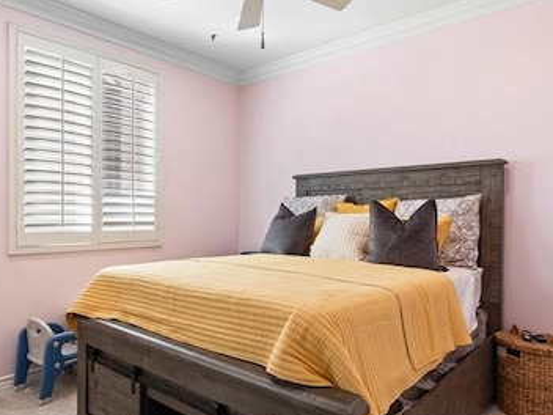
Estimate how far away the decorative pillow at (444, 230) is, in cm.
267.6
